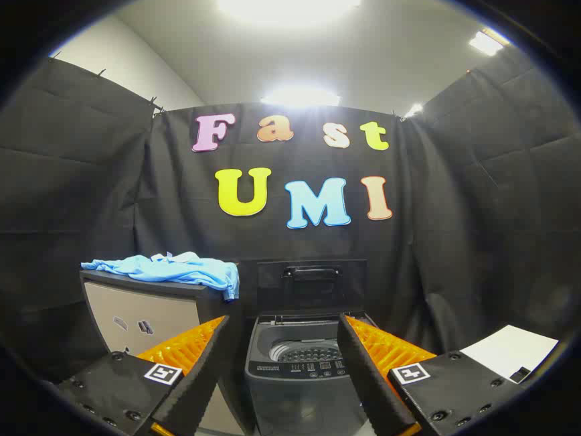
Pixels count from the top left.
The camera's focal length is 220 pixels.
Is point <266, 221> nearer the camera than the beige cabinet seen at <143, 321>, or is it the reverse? The beige cabinet seen at <143, 321>, it seems.
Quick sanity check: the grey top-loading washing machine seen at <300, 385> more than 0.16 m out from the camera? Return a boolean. True
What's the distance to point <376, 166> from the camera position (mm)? It's about 1267 mm away.
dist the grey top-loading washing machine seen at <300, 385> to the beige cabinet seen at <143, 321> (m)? The distance is about 0.388 m.
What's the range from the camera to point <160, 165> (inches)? About 43.3 in from the camera.
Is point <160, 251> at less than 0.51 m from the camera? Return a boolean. False
